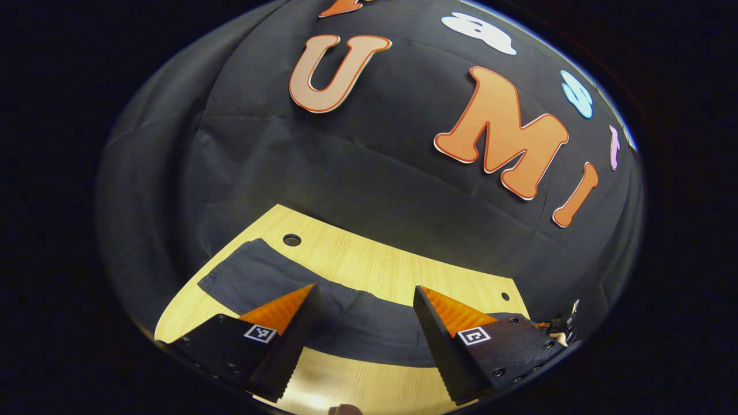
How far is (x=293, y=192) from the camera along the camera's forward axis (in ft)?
2.048

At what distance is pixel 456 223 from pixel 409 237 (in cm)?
17.5

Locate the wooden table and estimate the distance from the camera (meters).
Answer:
(369,271), 0.530 meters

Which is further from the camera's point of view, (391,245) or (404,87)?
(391,245)

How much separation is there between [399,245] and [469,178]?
0.370 meters

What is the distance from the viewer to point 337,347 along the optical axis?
273 millimetres

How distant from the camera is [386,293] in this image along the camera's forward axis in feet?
1.532

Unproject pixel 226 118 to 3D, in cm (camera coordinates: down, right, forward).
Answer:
(-35.9, -47.7, 40.4)

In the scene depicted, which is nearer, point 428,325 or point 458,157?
point 428,325

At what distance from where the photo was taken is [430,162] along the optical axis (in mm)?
439

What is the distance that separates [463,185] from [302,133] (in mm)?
492

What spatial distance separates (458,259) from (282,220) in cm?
68.3

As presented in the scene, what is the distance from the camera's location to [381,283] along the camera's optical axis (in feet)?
1.631

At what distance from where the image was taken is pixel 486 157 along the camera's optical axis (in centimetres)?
37.8

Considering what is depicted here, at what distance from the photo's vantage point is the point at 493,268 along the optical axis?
64.2 cm

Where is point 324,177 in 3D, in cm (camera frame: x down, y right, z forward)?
(-12.3, -13.5, 55.3)

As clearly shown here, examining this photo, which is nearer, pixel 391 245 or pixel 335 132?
pixel 335 132

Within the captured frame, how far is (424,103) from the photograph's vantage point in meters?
0.345
